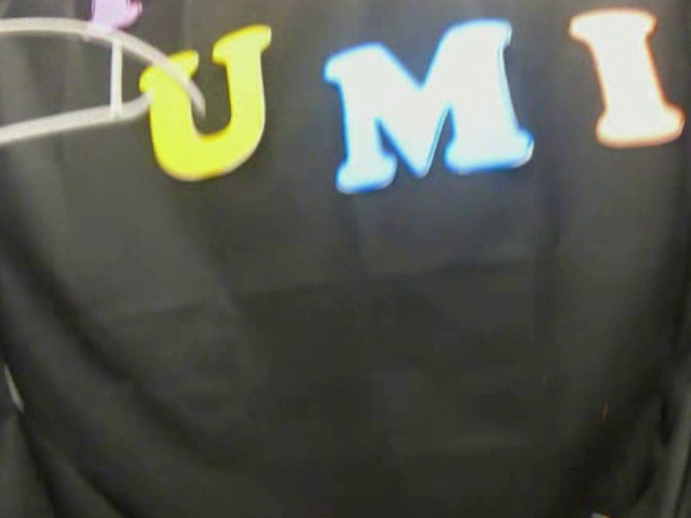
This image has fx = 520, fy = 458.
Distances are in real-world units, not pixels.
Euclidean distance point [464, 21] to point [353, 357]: 71.7 centimetres
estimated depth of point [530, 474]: 83.4 centimetres
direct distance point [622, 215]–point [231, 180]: 69.8 centimetres
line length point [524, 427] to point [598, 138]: 61.2 centimetres
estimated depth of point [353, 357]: 87.6 centimetres
